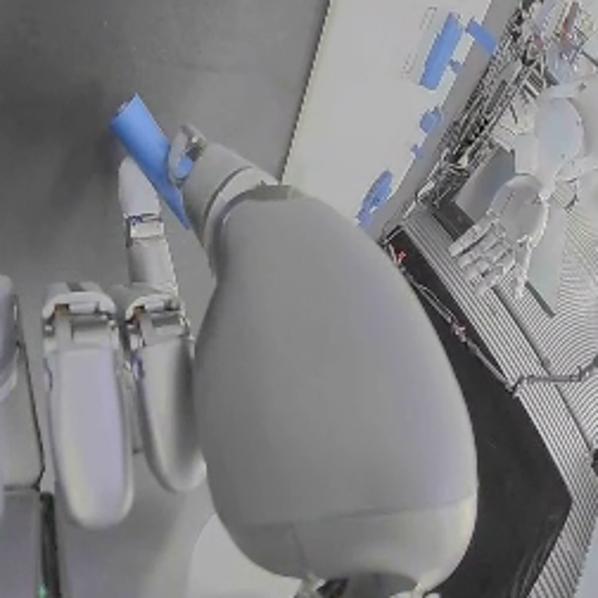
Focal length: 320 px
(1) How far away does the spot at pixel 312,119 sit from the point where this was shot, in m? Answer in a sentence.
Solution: In this image, the depth of the spot at pixel 312,119 is roughly 0.232 metres.
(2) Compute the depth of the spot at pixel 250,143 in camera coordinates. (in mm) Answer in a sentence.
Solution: The spot at pixel 250,143 appears at a camera distance of 205 millimetres.
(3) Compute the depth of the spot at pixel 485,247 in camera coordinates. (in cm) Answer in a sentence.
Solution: Relative to the camera, the spot at pixel 485,247 sits at a depth of 55.1 centimetres.
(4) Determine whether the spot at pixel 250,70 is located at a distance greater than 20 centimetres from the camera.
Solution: No
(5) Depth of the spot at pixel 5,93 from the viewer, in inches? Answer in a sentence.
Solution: The camera sees the spot at pixel 5,93 at a depth of 2.8 inches.
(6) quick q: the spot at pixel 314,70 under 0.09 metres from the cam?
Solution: No
